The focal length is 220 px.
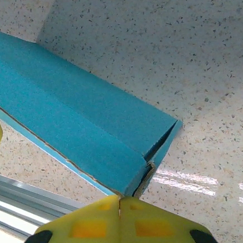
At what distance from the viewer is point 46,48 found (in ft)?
0.869

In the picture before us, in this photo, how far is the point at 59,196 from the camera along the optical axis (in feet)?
0.982

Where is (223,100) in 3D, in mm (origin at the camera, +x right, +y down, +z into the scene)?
(95, -20, 206)

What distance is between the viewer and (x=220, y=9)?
0.195 m

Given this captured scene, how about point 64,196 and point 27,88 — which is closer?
point 27,88

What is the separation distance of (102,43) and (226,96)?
0.137 metres

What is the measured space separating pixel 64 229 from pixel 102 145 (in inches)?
1.89

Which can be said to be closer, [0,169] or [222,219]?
[222,219]

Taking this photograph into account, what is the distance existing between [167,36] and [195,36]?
2.6 cm

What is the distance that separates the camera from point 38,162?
301mm

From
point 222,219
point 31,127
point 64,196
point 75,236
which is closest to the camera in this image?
point 75,236

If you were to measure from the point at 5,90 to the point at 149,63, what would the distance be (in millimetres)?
143

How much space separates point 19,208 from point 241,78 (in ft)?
1.119

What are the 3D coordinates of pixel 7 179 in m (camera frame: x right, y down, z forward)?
(-0.176, 0.090, 0.331)

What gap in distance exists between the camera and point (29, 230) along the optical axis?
33.1 cm

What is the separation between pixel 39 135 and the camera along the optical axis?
0.114 m

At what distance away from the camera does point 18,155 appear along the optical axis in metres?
0.313

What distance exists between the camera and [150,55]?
0.730 ft

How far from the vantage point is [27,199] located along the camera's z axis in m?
0.324

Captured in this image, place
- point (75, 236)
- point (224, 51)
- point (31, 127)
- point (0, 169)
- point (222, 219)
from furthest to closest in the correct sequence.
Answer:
1. point (0, 169)
2. point (222, 219)
3. point (224, 51)
4. point (31, 127)
5. point (75, 236)

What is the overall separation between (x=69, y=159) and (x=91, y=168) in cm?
1.2

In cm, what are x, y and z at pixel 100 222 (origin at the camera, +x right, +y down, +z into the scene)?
(-0.7, 3.2, 6.9)
